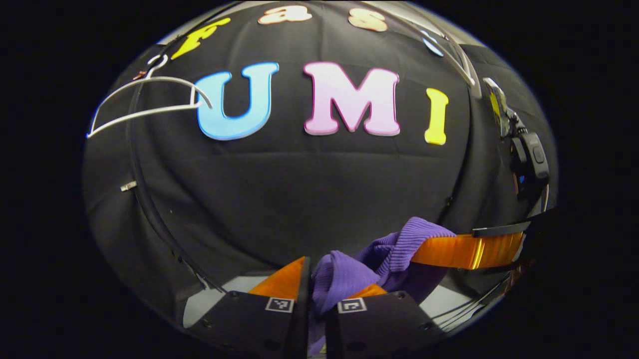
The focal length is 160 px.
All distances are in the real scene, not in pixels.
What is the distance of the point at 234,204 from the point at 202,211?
18.7 centimetres

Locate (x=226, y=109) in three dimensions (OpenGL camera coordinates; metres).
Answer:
(-0.298, 0.265, -0.407)

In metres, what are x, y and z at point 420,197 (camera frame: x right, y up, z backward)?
(0.451, -0.083, -0.600)

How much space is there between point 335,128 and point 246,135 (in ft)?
0.919

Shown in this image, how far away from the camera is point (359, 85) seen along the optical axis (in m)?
0.416

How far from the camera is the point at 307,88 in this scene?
16.16 inches

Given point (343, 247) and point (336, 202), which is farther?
point (343, 247)

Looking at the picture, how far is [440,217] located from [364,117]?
0.735 meters

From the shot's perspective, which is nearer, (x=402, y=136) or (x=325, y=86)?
(x=325, y=86)

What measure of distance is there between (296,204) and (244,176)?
0.214 meters

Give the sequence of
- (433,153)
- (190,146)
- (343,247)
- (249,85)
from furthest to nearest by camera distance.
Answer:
(343,247) → (433,153) → (190,146) → (249,85)

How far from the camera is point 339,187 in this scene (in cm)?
54.1

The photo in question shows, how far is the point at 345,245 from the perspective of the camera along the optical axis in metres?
0.652

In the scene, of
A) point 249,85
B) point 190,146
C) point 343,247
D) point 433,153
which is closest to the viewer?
point 249,85

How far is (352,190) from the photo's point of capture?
551mm

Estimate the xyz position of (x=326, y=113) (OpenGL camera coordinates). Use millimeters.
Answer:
(23, 232, -444)

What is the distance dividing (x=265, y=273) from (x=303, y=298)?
0.856 meters

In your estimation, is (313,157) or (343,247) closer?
(313,157)

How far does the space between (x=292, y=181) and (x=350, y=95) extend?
367mm

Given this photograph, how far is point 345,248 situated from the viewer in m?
0.658

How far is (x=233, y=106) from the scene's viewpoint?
0.407 metres

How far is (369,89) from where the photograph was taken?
418 mm

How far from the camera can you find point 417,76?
404 millimetres
